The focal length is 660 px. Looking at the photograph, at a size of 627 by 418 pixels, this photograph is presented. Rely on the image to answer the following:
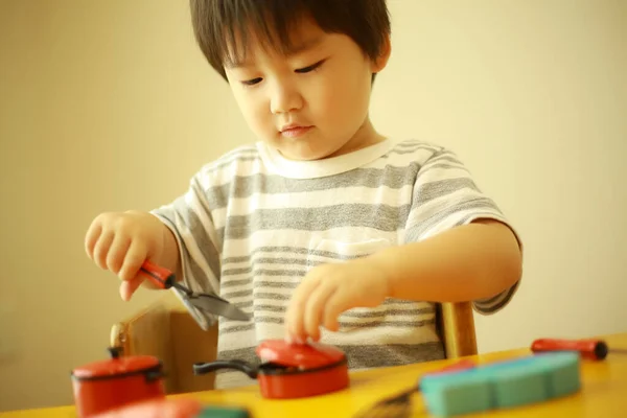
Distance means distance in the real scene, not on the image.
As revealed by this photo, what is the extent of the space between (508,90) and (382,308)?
0.69m

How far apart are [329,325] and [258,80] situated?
1.10 feet

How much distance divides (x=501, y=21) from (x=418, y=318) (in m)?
0.74

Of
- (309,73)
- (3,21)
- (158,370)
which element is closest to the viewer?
(158,370)

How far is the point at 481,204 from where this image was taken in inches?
25.8

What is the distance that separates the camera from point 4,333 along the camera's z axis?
122 cm

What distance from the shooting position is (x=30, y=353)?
1233 millimetres

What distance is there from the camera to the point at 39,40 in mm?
1236

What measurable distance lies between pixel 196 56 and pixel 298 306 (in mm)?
897

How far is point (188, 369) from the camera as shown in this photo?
891 mm

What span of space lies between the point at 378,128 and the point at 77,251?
0.63 metres

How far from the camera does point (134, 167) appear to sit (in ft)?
4.16

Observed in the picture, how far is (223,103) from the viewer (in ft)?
4.22

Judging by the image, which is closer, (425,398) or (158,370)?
(425,398)

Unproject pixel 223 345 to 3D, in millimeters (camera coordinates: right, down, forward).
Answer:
(-113, 170, 823)

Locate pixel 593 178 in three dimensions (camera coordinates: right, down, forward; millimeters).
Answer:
(537, -59, 1266)

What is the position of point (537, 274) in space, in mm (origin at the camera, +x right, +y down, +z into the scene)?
(440, 128, 1293)

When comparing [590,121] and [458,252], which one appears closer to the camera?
[458,252]

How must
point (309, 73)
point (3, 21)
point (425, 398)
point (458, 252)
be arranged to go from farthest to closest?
point (3, 21) > point (309, 73) > point (458, 252) > point (425, 398)

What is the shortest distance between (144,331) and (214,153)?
582 millimetres

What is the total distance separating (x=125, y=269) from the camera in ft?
2.15

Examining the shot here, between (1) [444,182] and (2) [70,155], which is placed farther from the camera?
(2) [70,155]

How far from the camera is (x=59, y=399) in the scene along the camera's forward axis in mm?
1227
